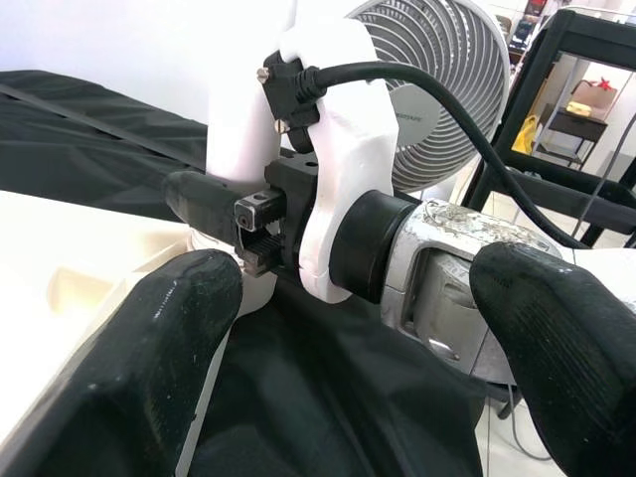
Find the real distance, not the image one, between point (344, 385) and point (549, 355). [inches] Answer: Best guess: 5.8 in.
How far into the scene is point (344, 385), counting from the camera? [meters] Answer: Roughly 0.203 m.
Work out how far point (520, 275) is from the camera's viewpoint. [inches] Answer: It's 3.2 in away.
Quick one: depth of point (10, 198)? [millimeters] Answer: About 228 mm.
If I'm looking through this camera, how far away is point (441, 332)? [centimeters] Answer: Looks like 13.7 cm.
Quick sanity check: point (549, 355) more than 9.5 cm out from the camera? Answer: No.
